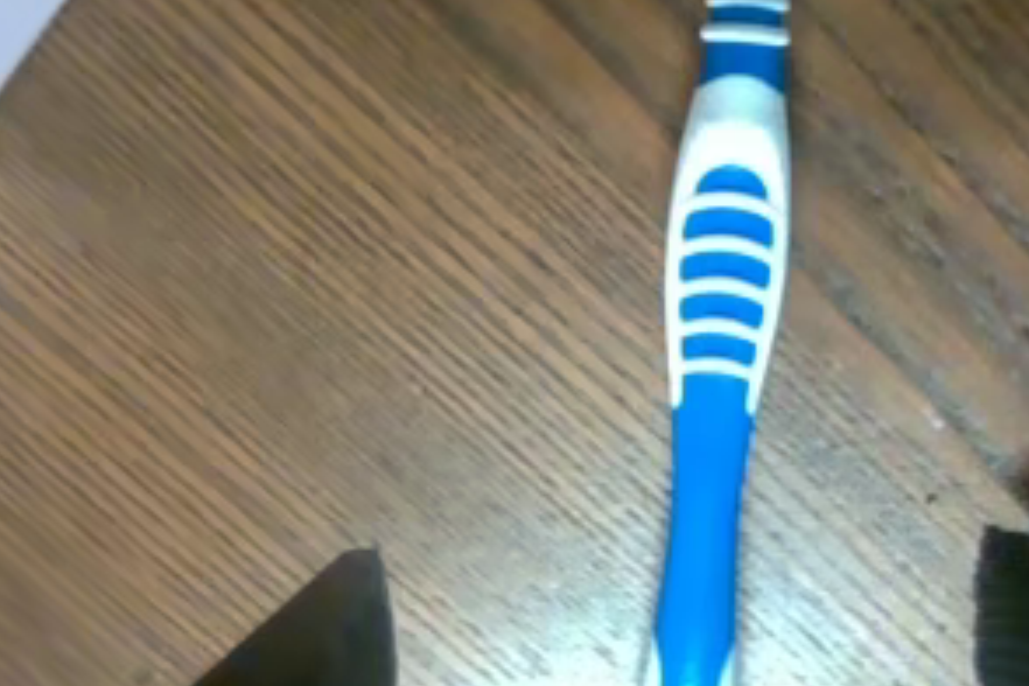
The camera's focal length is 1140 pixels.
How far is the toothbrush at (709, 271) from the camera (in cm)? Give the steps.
True size ~ 1.3 cm
Opposite edges: (668, 269), (783, 277)
Size in pixels = sqrt((783 - 668)**2 + (277 - 269)**2) = 115 px
Distance from the camera = focal length * true size / size in pixels = 1140 * 1.3 / 115 = 12.9 cm
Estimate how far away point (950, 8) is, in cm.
12.7
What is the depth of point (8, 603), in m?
0.157
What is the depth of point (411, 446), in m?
0.145
